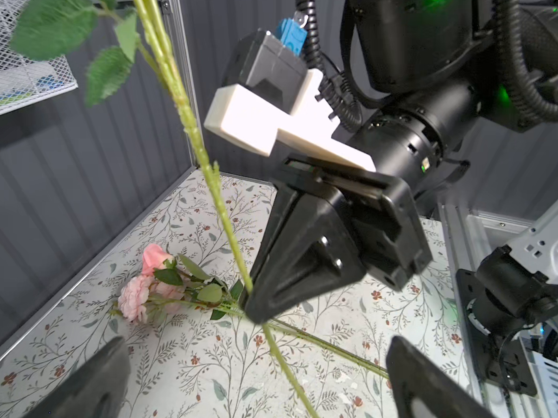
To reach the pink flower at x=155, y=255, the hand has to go left.
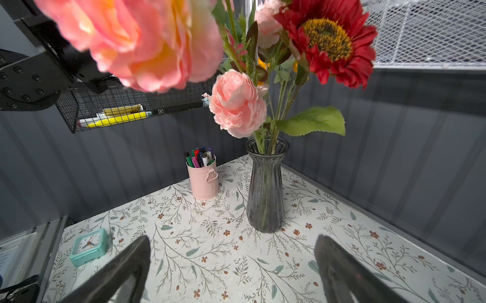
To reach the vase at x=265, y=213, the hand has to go right.
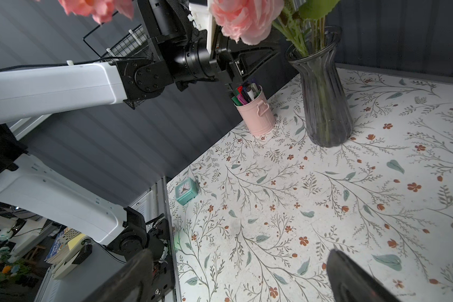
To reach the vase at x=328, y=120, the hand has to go right.
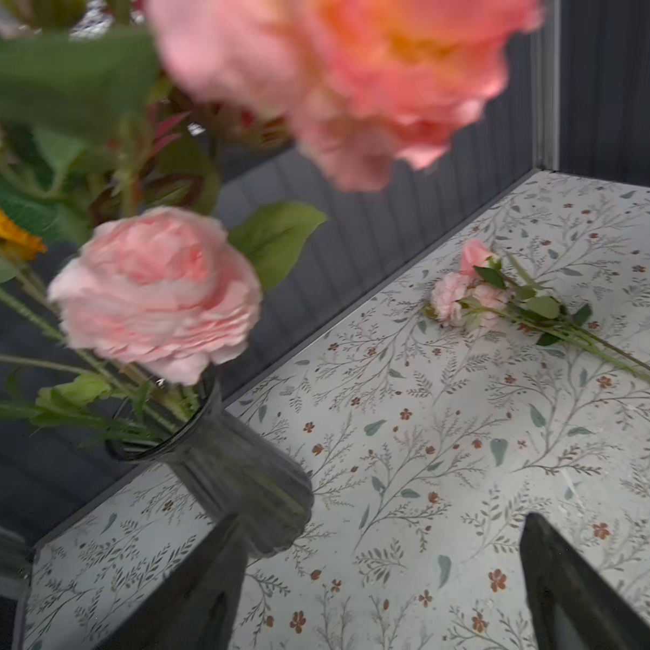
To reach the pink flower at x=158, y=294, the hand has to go left.
